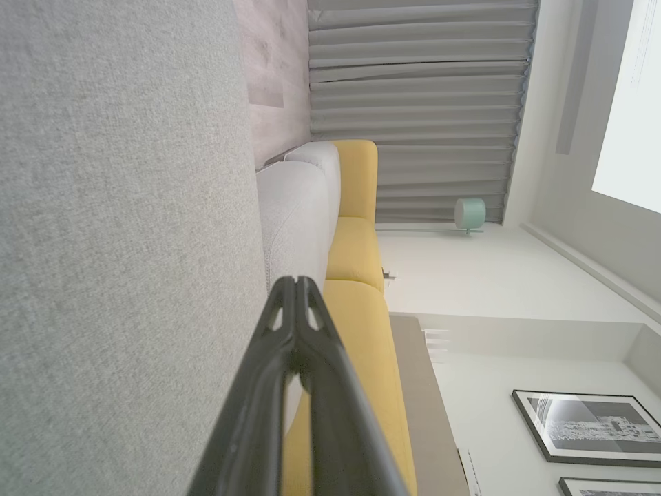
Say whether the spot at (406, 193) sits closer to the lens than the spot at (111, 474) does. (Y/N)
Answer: N
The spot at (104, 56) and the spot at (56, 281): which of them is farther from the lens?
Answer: the spot at (104, 56)
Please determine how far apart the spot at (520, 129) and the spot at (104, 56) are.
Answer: ~3.96 m
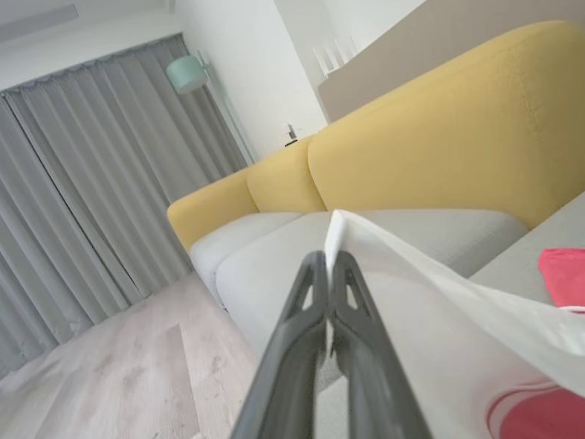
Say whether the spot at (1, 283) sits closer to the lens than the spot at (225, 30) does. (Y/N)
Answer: N
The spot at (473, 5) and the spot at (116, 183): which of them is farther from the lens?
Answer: the spot at (116, 183)
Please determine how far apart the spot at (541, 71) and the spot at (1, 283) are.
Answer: ~3.89 m
